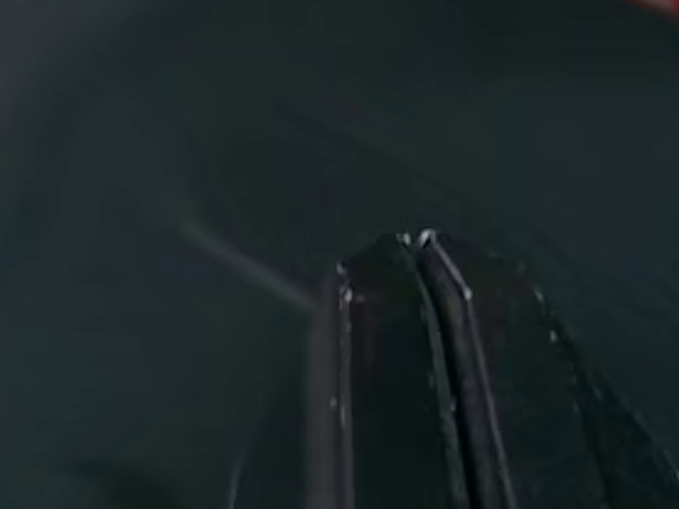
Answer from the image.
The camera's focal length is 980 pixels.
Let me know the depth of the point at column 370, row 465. about 62 mm
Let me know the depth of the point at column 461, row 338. about 72 mm
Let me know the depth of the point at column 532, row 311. about 75 mm
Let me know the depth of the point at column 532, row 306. about 76 mm
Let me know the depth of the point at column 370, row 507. about 60 mm
